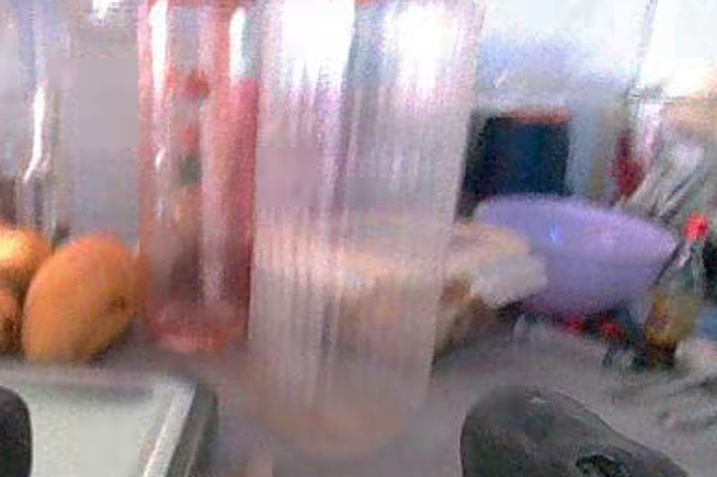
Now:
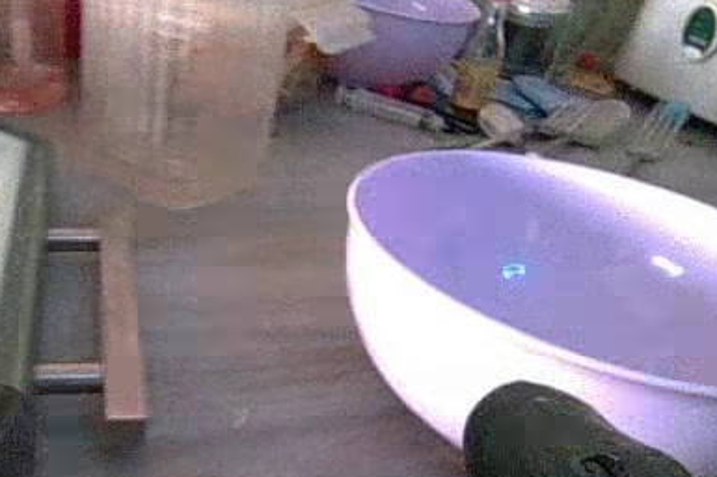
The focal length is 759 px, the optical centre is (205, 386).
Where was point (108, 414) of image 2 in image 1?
out of view
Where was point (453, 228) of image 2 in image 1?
out of view
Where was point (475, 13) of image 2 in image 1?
[671, 245]
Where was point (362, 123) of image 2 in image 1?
[539, 363]
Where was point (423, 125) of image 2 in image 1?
[608, 364]
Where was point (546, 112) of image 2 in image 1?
out of view
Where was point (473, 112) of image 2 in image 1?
[669, 348]
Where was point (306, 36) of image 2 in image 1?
[472, 286]
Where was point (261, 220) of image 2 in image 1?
[411, 473]
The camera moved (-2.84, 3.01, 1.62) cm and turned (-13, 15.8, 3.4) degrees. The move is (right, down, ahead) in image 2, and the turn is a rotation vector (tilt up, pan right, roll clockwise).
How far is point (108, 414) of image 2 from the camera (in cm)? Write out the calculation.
Same point in image 1: out of view, so can't triangulate
Depth: about 19.6 cm
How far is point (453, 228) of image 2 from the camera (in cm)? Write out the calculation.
Same point in image 1: out of view, so can't triangulate
Depth: about 25.6 cm
